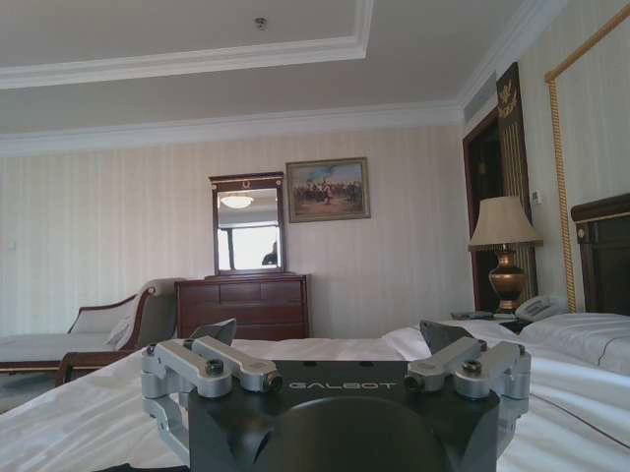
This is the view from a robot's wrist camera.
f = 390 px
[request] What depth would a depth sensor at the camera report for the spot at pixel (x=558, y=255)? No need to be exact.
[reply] 2.2 metres
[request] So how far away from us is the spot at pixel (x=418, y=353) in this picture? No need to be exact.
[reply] 1.2 metres
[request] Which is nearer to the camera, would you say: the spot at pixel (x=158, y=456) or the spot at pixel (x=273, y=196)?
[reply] the spot at pixel (x=158, y=456)
